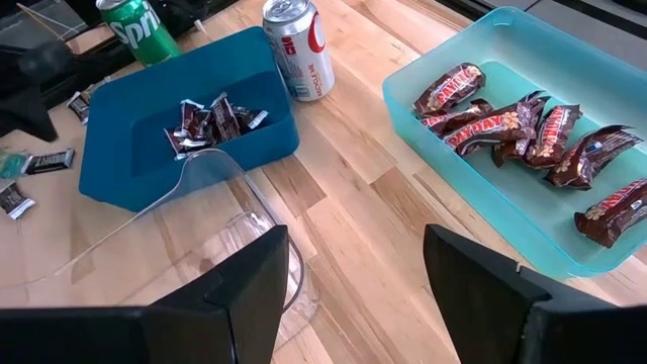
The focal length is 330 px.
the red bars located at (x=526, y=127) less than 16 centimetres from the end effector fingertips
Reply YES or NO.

NO

